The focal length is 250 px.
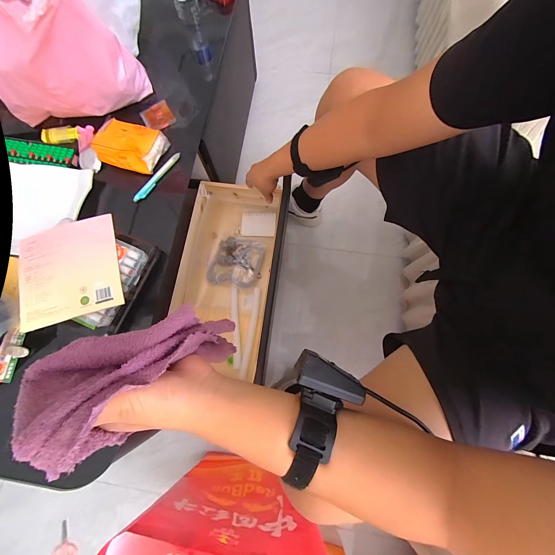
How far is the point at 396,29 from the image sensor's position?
3.398ft

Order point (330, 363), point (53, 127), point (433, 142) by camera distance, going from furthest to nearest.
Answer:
point (53, 127), point (433, 142), point (330, 363)

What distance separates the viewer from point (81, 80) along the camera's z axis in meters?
0.49

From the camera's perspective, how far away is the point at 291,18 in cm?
108.5

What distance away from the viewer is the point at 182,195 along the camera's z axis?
79.0 centimetres

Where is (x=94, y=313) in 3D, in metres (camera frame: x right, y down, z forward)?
(-0.300, 0.059, 0.416)

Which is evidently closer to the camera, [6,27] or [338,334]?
[6,27]

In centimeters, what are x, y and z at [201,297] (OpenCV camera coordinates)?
(-21.1, 5.6, 70.3)

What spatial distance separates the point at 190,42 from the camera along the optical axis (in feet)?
2.54

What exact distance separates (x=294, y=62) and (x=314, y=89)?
139mm

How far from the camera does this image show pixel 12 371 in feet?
1.48

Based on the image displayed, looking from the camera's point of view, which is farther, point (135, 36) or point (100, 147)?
point (135, 36)

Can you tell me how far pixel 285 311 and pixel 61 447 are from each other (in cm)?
76.6

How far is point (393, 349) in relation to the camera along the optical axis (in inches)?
17.68

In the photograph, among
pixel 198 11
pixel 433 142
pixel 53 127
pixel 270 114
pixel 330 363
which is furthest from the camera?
pixel 270 114

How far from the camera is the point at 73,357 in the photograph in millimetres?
203

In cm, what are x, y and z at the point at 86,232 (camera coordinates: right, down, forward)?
(-33.3, -7.8, 44.3)

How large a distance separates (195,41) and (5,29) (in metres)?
0.55

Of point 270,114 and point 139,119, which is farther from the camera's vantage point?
point 270,114

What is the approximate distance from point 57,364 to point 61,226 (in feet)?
1.17

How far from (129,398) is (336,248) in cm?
79.6

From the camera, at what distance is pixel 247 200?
0.74m

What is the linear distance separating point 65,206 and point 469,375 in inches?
31.24
